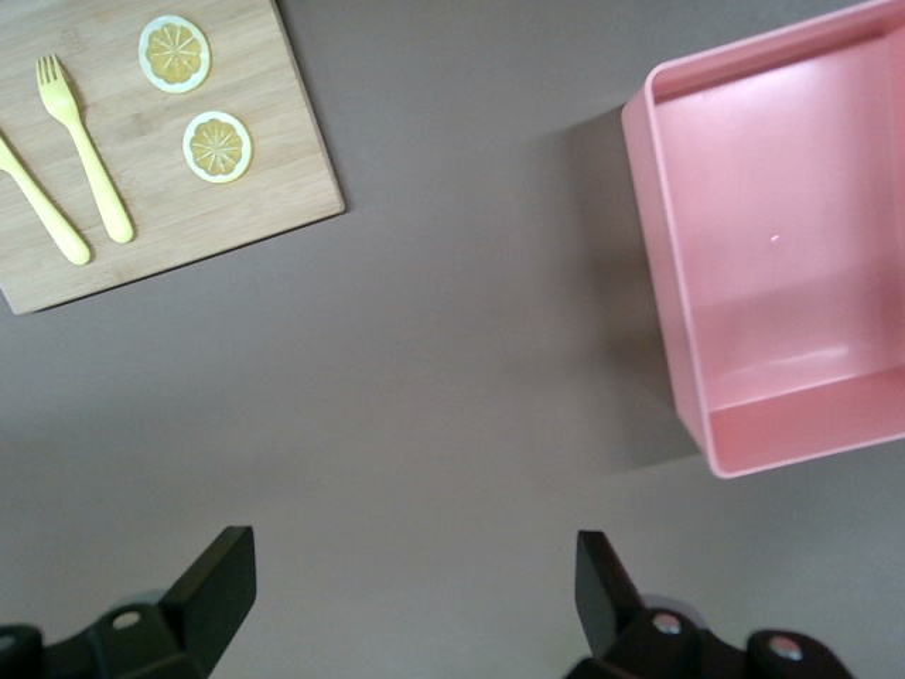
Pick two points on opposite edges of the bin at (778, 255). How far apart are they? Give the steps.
Actual size ≈ 31.8 cm
Opposite edges: (758, 37), (837, 451)
Apparent size = √((837 - 758)² + (451 - 37)²) = 421 px
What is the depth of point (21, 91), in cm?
46.2
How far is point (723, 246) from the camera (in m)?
0.493
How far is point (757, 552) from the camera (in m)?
0.574
